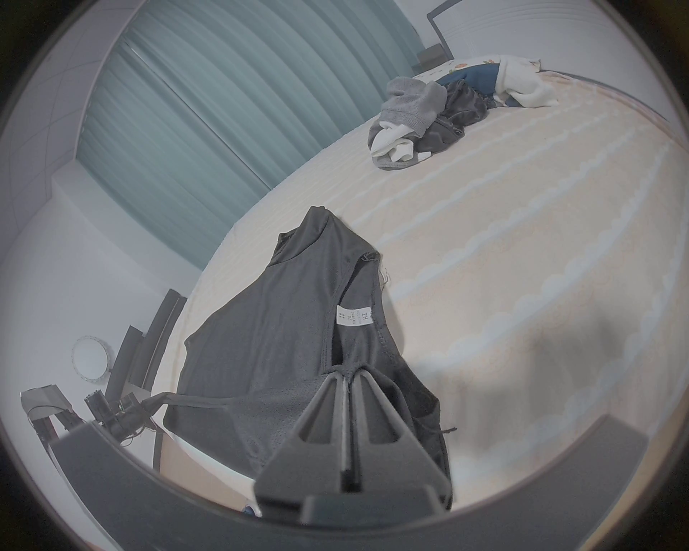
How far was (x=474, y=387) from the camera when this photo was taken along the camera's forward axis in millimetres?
95

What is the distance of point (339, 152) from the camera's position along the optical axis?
27.57 inches

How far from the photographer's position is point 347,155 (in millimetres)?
578

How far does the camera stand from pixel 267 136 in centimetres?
121.7

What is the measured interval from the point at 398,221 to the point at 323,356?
186mm

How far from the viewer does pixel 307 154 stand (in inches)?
53.76

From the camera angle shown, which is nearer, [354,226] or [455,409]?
[455,409]

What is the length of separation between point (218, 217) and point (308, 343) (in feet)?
6.913

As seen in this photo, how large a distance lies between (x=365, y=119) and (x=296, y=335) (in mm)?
1632

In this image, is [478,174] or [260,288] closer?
[478,174]

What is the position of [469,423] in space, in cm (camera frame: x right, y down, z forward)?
(7.9, 9.3, 8.4)

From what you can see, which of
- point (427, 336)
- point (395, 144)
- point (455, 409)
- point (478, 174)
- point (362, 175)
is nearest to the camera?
point (455, 409)

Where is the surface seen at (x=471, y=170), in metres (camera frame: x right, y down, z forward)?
(0.177, -0.145, 0.207)

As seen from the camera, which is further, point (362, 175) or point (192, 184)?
point (192, 184)

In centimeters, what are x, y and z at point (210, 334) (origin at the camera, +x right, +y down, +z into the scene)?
(-30.1, 13.3, 35.4)

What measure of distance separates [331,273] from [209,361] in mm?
302

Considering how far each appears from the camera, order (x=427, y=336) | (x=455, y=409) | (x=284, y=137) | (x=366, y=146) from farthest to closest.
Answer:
(x=284, y=137), (x=366, y=146), (x=427, y=336), (x=455, y=409)

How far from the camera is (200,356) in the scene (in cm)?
32.5

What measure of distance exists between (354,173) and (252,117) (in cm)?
137.8

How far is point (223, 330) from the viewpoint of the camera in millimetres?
324

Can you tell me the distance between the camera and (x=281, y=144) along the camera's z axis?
4.203ft

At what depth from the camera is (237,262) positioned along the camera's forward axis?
58.8 centimetres

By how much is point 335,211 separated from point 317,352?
0.271 metres
